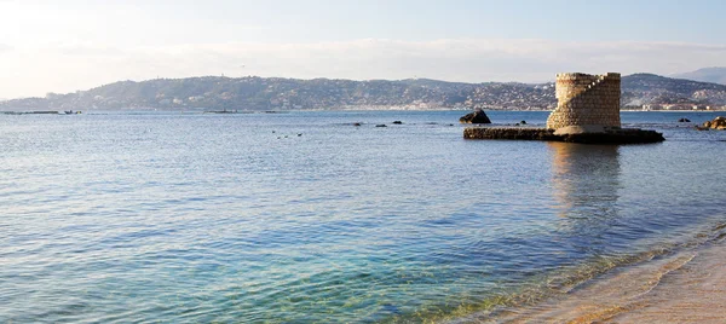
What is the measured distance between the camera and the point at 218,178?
24578 millimetres

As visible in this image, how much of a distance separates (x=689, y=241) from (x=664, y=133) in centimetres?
5655

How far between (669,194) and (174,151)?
29403 millimetres

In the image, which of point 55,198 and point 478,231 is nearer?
point 478,231

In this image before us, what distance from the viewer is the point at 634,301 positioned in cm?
846

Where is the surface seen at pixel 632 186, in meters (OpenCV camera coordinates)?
(8.71, 0.80, 21.91)

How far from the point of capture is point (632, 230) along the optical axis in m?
13.9

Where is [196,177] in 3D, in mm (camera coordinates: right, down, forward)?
(-6176, 561, 25125)

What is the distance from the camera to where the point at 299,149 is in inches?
1693

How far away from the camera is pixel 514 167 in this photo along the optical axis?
95.0ft

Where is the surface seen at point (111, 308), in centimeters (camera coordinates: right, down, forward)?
(-316, 185, 852)

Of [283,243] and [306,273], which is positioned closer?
[306,273]

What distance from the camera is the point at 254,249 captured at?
1192cm

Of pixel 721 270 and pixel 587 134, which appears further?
pixel 587 134

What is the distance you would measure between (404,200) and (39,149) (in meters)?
33.8

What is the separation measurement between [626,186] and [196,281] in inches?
642

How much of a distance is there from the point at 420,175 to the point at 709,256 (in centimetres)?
1490

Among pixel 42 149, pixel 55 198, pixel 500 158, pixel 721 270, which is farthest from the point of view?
pixel 42 149

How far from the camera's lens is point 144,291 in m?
9.27

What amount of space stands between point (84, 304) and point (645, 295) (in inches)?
285

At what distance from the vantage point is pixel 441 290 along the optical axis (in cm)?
927

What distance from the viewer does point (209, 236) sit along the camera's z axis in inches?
515

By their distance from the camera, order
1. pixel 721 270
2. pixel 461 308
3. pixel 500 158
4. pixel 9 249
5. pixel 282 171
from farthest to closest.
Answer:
pixel 500 158, pixel 282 171, pixel 9 249, pixel 721 270, pixel 461 308
